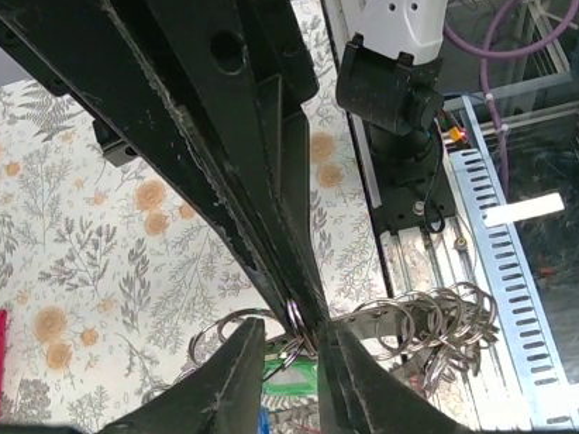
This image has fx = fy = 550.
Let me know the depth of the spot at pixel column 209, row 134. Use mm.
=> Approximately 142 mm.
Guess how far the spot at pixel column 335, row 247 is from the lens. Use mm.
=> Approximately 565 mm.
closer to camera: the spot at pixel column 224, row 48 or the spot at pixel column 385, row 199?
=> The spot at pixel column 224, row 48.
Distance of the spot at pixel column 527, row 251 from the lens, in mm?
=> Approximately 516 mm.
